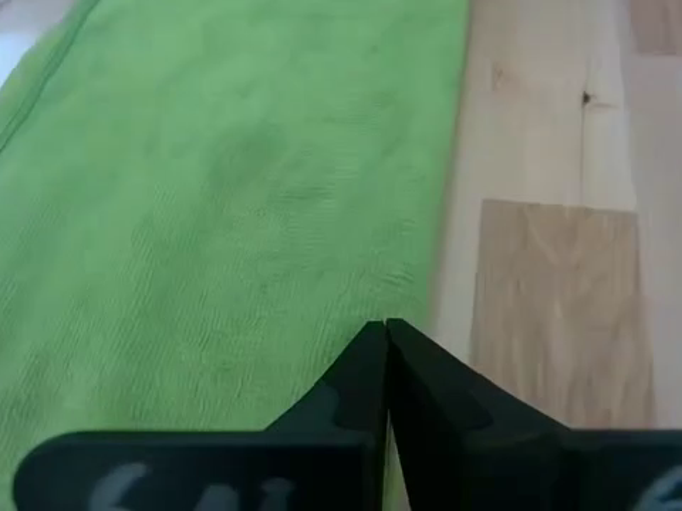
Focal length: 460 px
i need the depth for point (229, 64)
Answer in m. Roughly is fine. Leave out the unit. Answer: 0.20
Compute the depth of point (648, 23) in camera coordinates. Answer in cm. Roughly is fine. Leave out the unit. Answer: 19
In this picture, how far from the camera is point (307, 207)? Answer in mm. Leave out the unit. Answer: 154
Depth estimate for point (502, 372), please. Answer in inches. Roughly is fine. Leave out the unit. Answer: 5
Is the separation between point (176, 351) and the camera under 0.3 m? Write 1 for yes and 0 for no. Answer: 1
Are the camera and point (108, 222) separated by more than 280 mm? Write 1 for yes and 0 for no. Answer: 0
